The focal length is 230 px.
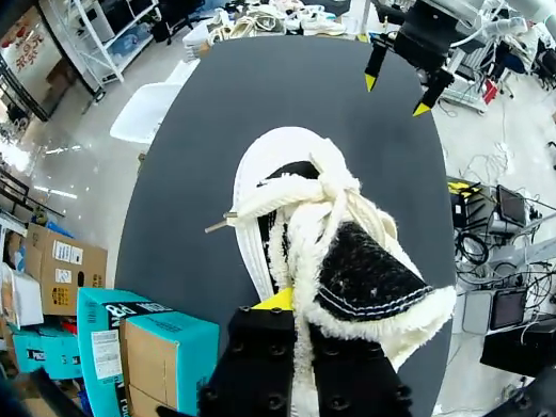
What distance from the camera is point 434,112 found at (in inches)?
51.68

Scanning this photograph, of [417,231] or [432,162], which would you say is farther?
[432,162]

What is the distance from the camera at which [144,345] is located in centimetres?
34.1

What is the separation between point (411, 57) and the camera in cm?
21.6

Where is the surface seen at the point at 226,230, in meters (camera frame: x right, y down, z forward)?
(-0.093, 0.040, 0.401)

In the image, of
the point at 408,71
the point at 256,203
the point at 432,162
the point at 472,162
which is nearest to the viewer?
the point at 256,203

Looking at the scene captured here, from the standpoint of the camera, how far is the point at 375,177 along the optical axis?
39.7 centimetres

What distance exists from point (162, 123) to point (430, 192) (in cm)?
66.4

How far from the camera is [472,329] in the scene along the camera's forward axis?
682 mm

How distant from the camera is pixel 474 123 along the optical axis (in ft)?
4.11

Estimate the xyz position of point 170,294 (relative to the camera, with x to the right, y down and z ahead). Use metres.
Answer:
(-0.211, 0.164, 0.376)

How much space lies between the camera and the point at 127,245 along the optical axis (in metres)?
0.42

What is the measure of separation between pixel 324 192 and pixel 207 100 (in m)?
0.53

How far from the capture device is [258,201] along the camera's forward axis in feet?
0.41

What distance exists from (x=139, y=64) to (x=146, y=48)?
18.86 inches

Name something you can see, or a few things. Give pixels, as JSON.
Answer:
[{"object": "shoe", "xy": [324, 233]}]

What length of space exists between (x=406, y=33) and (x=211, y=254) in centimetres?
46.4

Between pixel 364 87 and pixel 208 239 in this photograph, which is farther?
pixel 364 87
